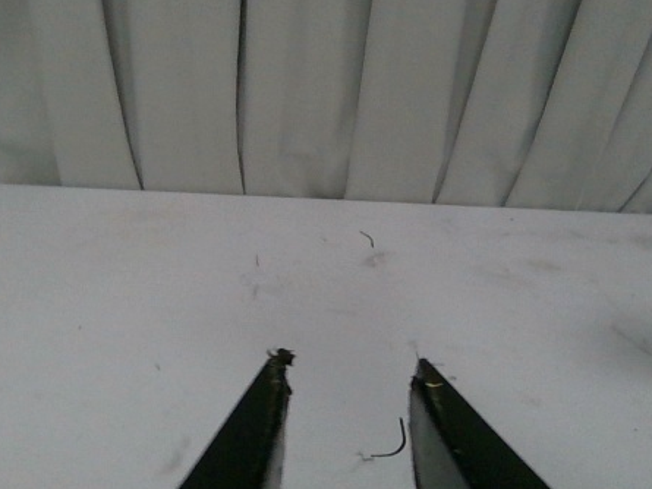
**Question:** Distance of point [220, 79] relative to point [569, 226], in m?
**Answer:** 0.430

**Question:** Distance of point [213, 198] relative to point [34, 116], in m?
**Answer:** 0.221

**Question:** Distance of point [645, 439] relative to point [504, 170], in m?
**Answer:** 0.341

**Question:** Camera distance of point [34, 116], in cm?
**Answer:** 63.6

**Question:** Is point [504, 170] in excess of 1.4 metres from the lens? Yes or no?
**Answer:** No

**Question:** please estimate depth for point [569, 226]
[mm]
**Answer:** 695

